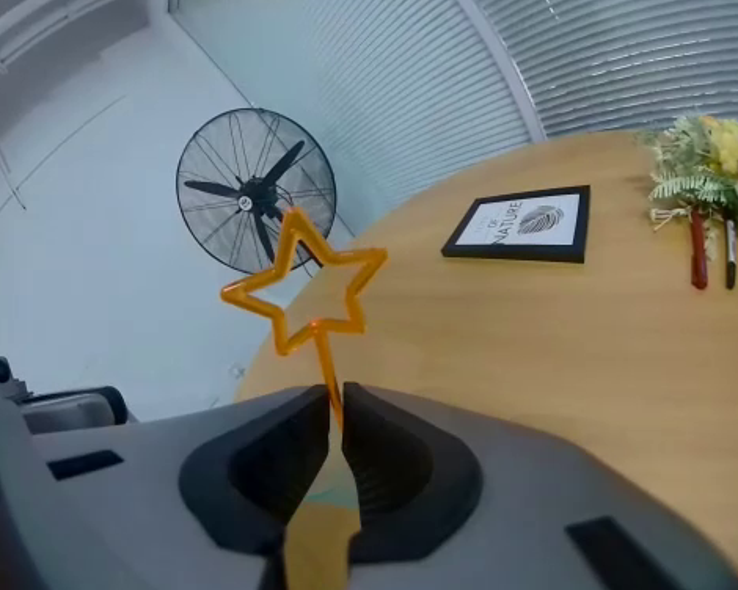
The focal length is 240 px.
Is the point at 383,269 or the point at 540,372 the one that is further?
the point at 383,269

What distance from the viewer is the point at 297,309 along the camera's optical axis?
0.56m

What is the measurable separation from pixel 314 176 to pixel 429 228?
2.082ft

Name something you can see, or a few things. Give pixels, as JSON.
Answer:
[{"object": "star", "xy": [302, 284]}]

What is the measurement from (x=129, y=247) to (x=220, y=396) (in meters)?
1.04

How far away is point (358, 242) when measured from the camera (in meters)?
0.65

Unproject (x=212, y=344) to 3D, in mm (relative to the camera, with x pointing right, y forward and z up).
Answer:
(-910, 1221, -316)

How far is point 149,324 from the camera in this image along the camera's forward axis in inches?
39.24

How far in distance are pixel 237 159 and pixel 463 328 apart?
1.05 meters

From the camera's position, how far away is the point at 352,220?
1326 millimetres

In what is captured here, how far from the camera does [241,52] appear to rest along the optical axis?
66.6 cm

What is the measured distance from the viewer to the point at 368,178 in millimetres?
994

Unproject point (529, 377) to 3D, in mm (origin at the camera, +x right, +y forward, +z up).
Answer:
(146, 197, -77)

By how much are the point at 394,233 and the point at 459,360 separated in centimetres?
38.0

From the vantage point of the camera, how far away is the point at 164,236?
0.98 m

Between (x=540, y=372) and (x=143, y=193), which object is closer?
(x=540, y=372)

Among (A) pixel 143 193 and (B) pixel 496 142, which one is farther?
(A) pixel 143 193

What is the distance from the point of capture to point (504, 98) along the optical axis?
468 millimetres
